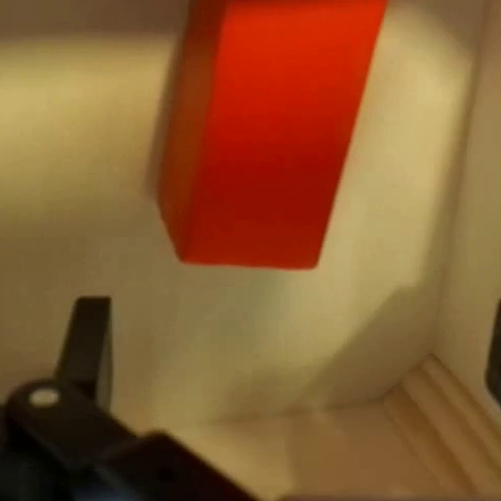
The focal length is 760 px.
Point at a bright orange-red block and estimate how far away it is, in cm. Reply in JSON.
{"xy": [276, 122], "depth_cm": 14.3}
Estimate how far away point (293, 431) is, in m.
0.207
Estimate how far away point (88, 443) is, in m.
0.101
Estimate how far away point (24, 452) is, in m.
0.111
